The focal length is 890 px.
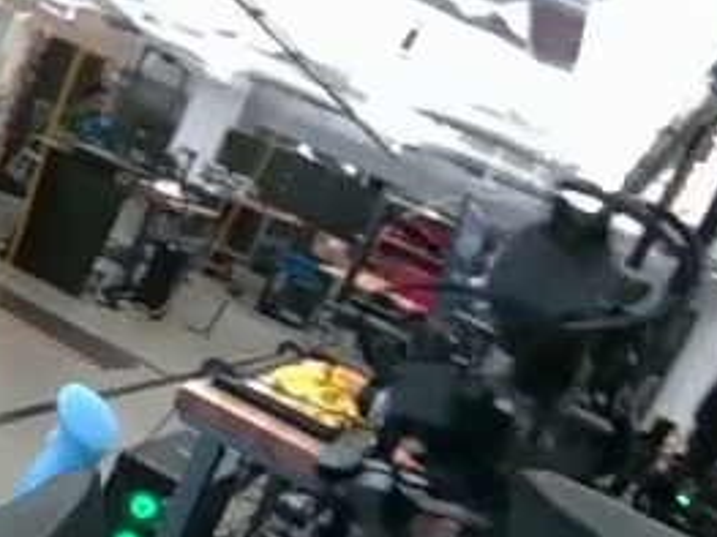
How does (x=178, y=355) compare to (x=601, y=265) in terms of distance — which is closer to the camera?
(x=601, y=265)

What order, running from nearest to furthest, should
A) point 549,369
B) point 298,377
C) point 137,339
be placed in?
point 549,369 → point 298,377 → point 137,339

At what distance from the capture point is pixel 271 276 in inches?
227.04

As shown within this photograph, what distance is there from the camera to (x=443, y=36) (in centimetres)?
557.3

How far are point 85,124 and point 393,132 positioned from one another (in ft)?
6.39

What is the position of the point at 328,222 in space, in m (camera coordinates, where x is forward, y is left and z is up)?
(5.725, 0.210, 0.288)

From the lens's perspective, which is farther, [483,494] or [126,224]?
[126,224]

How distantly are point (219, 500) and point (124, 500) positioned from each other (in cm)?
28.0

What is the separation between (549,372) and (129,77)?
5.50 m

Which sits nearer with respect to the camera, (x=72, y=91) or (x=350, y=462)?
(x=350, y=462)

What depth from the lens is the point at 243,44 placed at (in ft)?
18.52

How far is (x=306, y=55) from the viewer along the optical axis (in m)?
5.63

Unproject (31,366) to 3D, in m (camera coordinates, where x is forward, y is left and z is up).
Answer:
(4.237, 1.641, -0.485)

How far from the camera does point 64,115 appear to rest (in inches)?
217.37

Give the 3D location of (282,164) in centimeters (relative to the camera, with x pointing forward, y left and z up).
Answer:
(572.0, 50.4, 65.3)

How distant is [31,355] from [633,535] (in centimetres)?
469.8

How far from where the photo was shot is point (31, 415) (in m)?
3.62

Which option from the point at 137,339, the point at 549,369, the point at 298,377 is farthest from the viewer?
the point at 137,339

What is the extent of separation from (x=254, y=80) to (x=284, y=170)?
590mm

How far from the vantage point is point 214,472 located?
189.1 cm

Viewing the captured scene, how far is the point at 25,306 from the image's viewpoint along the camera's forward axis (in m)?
5.10

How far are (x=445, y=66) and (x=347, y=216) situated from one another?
106.6 cm

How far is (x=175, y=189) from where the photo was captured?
5682 mm
